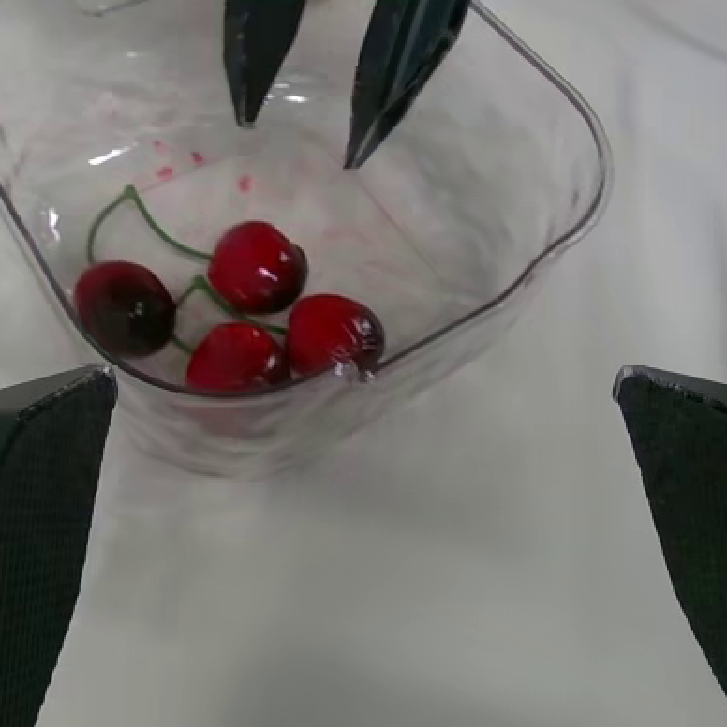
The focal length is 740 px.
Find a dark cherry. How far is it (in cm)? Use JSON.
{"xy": [124, 306], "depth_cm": 22.5}
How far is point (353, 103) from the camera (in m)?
0.178
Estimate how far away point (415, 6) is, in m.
0.157
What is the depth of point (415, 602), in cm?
20.6
